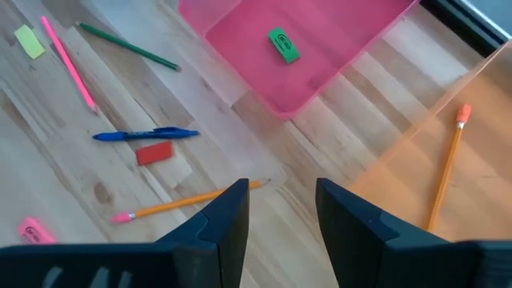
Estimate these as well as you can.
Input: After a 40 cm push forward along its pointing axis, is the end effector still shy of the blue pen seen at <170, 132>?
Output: no
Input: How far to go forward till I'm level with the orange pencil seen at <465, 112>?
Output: ~20.3 cm
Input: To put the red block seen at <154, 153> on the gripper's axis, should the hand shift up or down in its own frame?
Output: down
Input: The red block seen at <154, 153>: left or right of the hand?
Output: left
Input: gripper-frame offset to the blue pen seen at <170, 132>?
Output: 12.8 cm left, 4.6 cm down, 22.1 cm forward
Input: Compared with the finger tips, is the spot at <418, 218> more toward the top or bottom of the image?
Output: bottom
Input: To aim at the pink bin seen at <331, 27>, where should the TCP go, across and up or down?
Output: 8.2 cm right, 8.1 cm up
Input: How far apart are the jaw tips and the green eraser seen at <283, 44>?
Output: ~27.1 cm
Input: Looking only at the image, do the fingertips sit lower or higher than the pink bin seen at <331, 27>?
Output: lower
